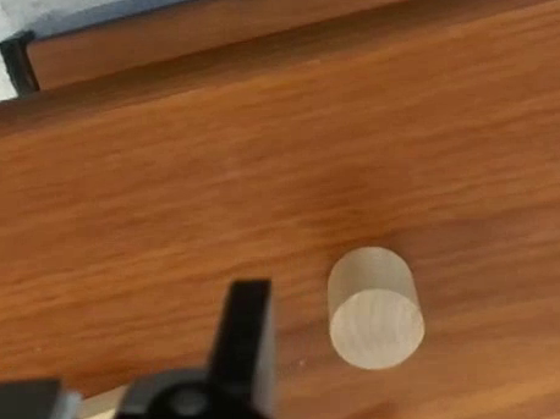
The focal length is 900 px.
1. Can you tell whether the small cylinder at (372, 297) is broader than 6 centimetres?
no
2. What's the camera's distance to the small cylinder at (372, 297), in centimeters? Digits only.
27
